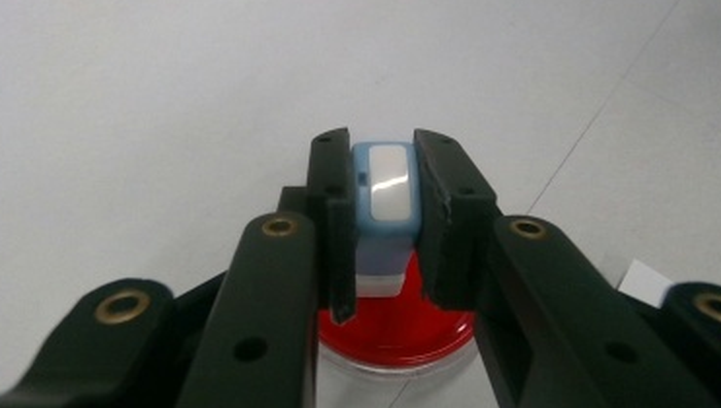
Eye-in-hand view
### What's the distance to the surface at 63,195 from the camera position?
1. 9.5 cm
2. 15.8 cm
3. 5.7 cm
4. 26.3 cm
2. 15.8 cm

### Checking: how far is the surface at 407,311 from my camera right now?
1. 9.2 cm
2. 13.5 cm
2. 13.5 cm

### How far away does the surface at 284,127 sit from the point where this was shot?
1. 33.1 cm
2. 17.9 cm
2. 17.9 cm

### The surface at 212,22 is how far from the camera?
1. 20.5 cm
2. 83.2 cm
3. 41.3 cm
1. 20.5 cm

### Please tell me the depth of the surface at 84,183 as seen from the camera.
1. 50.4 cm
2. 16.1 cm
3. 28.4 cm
2. 16.1 cm

